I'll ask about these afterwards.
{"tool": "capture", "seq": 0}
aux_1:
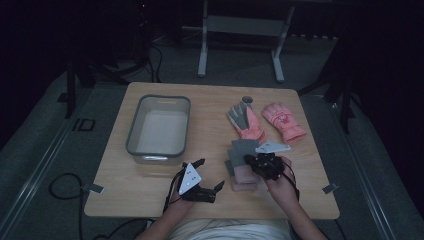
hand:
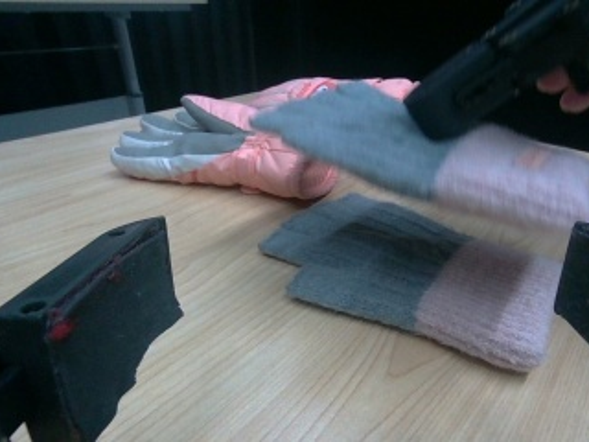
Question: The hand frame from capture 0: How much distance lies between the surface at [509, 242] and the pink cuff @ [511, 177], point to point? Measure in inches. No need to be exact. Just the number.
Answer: 5

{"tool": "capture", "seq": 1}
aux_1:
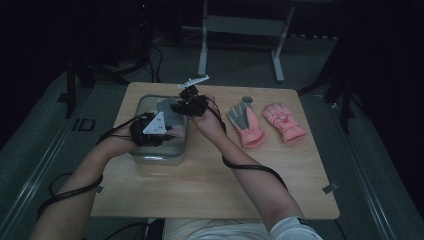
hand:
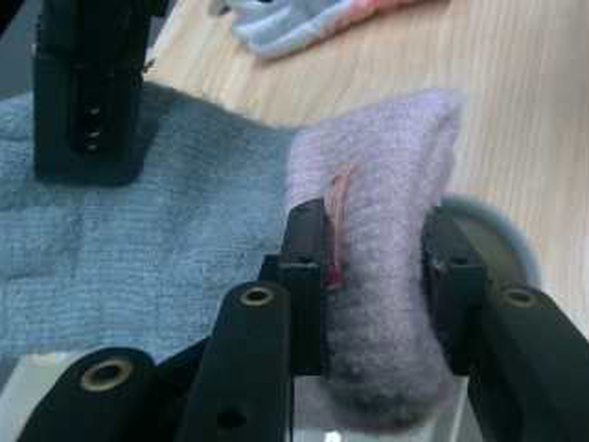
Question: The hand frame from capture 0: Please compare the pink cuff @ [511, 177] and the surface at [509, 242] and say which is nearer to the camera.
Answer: pink cuff @ [511, 177]

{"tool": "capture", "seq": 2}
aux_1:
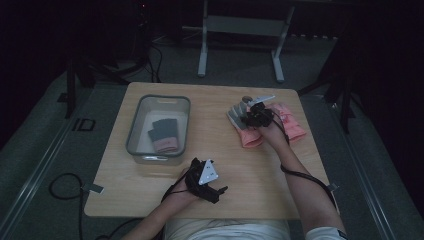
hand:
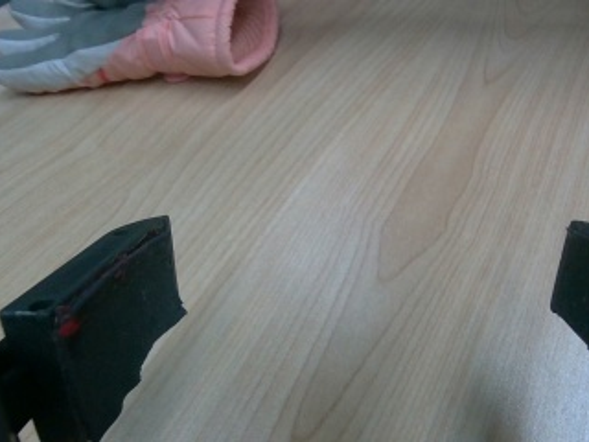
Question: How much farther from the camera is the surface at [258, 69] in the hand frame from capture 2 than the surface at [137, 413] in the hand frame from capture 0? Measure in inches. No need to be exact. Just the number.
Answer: 4

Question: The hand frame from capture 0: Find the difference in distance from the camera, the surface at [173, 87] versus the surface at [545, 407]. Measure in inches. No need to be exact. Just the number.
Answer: 76

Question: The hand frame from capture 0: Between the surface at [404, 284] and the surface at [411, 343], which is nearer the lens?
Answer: surface at [411, 343]

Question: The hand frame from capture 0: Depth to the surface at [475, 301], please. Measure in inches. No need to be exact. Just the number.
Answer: 8

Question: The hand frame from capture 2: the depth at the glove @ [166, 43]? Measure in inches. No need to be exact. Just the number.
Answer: 9

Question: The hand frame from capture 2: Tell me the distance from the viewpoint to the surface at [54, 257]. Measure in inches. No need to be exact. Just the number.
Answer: 7

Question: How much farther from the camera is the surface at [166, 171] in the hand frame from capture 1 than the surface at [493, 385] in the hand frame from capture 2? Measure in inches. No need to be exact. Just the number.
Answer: 1

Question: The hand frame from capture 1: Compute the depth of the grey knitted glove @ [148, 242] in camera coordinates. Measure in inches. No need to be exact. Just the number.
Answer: 5

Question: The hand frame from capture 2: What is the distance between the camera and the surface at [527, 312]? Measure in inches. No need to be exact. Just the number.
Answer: 5

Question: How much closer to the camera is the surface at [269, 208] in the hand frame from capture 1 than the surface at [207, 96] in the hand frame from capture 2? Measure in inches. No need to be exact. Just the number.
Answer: 4

